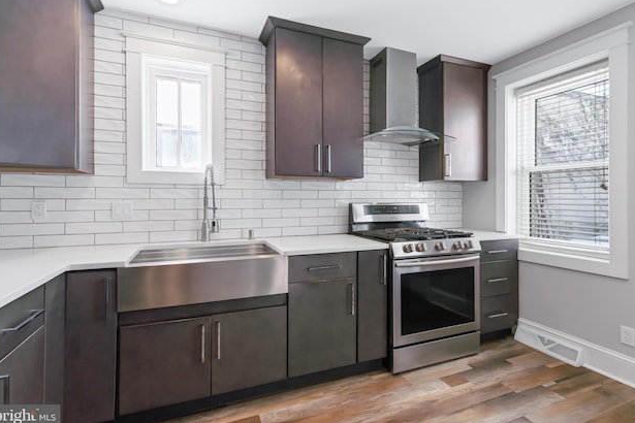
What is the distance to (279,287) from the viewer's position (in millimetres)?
2019

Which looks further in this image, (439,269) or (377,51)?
(377,51)

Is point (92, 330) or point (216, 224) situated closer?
point (92, 330)

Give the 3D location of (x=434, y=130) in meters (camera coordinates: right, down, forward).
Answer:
(1.13, -0.79, 3.13)

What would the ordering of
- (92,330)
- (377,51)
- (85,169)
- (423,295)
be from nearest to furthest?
(92,330) < (85,169) < (423,295) < (377,51)

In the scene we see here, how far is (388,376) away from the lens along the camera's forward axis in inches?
91.1

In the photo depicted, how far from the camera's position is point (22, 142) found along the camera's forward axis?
162 centimetres

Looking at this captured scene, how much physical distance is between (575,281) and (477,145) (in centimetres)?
144

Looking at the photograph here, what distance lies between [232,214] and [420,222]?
1829 mm

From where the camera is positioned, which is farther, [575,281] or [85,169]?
[575,281]

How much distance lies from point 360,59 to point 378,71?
0.34m

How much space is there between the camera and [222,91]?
2511mm

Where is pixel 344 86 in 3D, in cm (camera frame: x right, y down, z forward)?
(22, -102, 262)

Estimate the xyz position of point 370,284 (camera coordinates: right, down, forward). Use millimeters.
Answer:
(371, 511, 2282)

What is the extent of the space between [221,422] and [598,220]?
299cm

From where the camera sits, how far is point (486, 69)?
3239mm

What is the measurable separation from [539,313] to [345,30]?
9.44 ft

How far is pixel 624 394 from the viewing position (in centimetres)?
206

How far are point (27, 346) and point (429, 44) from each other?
328cm

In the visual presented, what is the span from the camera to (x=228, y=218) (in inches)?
101

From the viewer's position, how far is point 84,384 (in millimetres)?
1639

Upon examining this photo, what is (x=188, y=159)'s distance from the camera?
2.52 metres

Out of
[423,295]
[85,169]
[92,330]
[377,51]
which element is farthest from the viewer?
[377,51]
